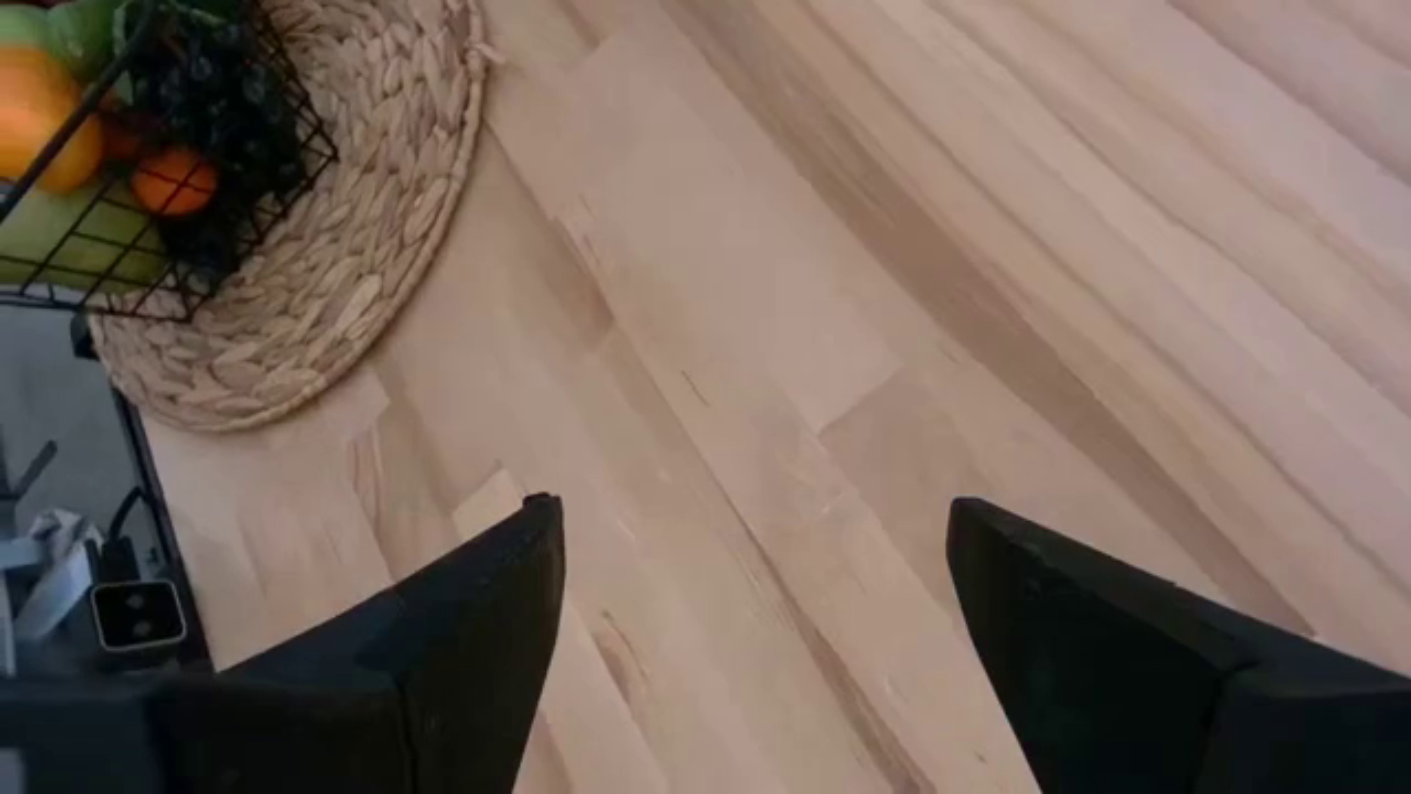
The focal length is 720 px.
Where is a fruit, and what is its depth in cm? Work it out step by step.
Location: (173, 177)
Edges: (138, 197), (212, 168)
Span in pixels = sqrt((212 - 138)^2 + (197 - 168)^2) = 79 px
Actual span ≈ 4.3 cm
Depth = focal length * actual span / span in pixels = 720 * 4.3 / 79 = 39.2 cm
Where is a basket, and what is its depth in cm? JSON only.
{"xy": [199, 98], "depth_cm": 36.3}
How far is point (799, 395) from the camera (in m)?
0.31
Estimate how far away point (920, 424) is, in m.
0.29
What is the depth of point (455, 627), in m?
0.07
